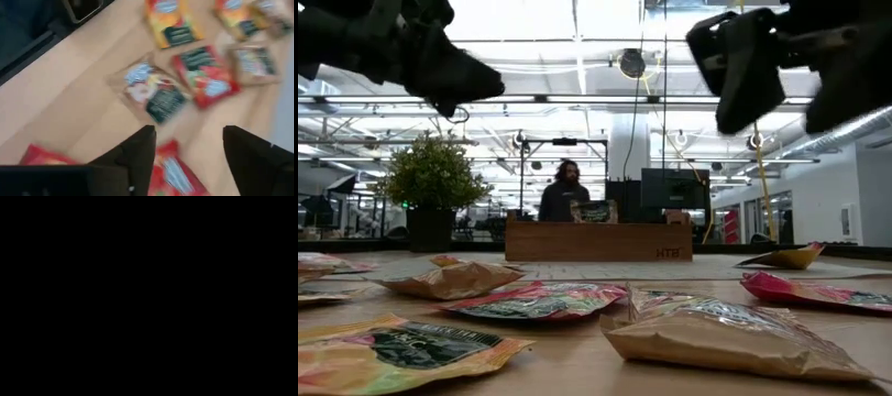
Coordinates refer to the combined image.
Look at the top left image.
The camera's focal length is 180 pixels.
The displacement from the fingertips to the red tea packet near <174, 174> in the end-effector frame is 0.01 m to the left, 0.07 m down and 0.03 m forward.
